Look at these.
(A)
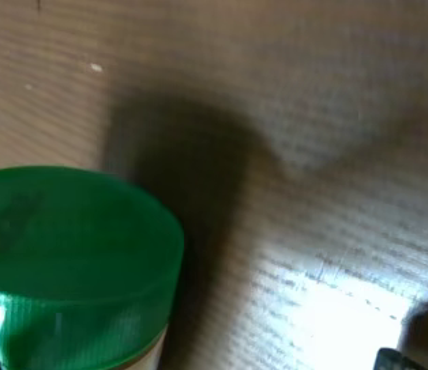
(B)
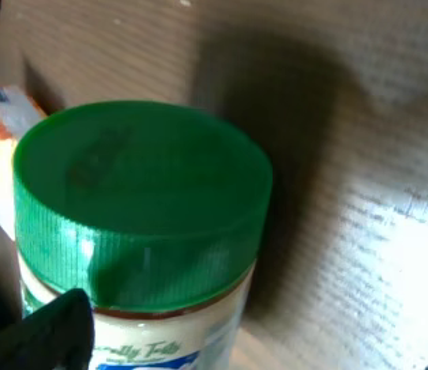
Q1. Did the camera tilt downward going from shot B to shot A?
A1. no

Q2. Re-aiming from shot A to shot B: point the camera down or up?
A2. down

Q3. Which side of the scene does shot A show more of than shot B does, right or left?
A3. right

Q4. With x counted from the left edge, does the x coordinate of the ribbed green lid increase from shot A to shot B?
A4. yes

